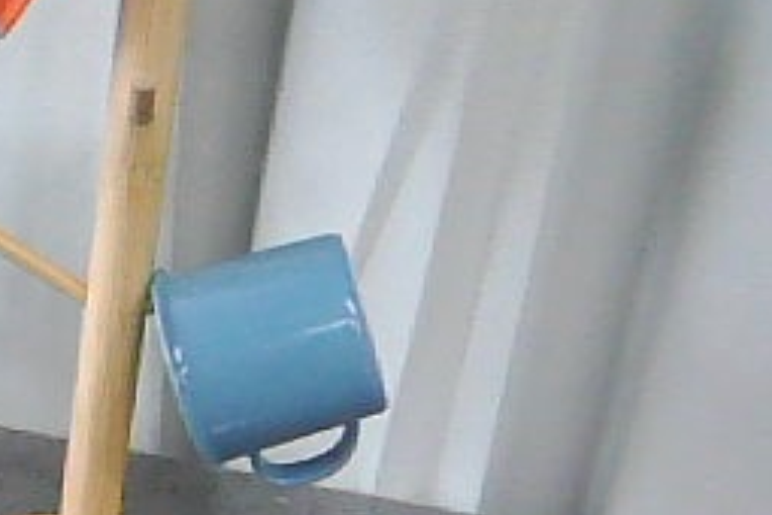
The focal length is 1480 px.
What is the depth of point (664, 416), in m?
0.671
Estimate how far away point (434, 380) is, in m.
0.681
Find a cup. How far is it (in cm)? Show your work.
Position in the image: (264, 334)
Opposite edges: (177, 390), (372, 345)
Size in pixels = sqrt((372 - 177)^2 + (390 - 345)^2) = 200 px
True size: about 6.7 cm
Depth = focal length * true size / size in pixels = 1480 * 6.7 / 200 = 49.6 cm
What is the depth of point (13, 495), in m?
0.650
